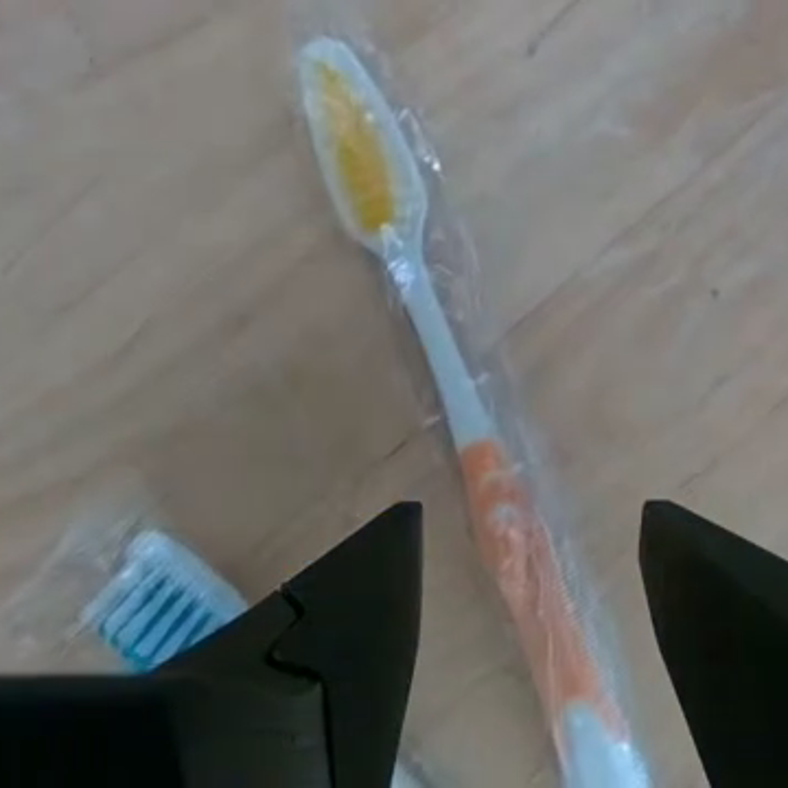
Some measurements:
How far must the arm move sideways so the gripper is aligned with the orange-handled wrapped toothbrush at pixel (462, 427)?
left: 0.01 m
